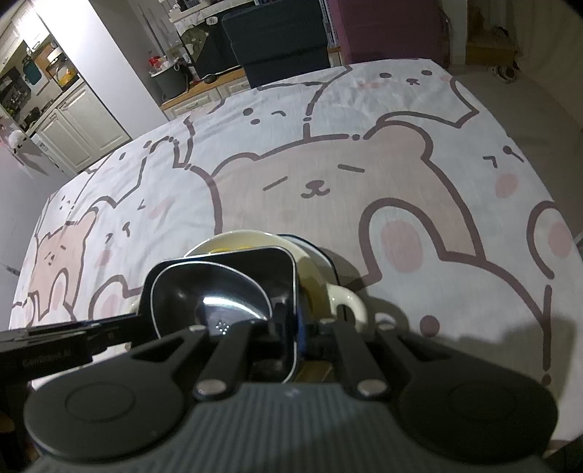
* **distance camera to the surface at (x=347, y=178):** 0.328 m
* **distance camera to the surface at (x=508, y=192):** 0.253 m
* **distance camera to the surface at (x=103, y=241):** 0.414 m
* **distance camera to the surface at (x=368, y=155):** 0.338 m
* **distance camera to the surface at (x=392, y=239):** 0.274 m
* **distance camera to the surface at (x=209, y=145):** 0.448 m
